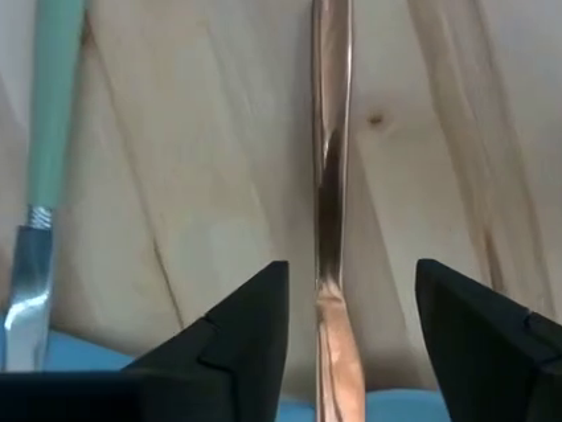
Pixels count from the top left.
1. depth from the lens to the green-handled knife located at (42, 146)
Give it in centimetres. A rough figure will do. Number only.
18
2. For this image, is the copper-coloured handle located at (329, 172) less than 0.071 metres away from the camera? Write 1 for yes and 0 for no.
0
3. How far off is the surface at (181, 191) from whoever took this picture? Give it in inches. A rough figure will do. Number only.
7
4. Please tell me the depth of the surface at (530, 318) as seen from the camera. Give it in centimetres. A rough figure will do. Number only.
7
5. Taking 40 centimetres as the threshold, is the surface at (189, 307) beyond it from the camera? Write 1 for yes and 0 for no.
0
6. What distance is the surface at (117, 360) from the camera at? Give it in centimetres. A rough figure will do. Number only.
19
